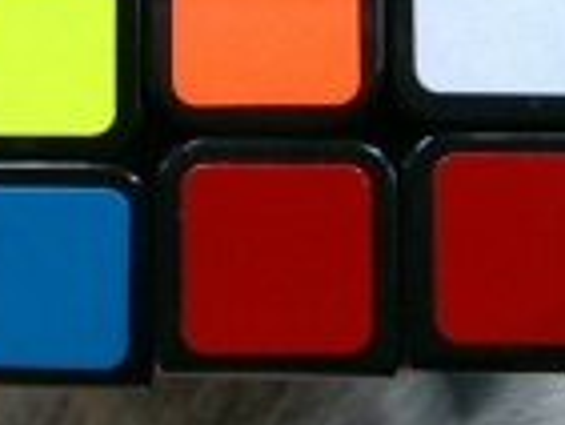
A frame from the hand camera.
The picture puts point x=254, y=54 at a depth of 3 inches.
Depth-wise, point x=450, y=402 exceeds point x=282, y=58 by 3 inches.
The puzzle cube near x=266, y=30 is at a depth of 3 inches.
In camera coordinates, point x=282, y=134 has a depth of 3 inches.
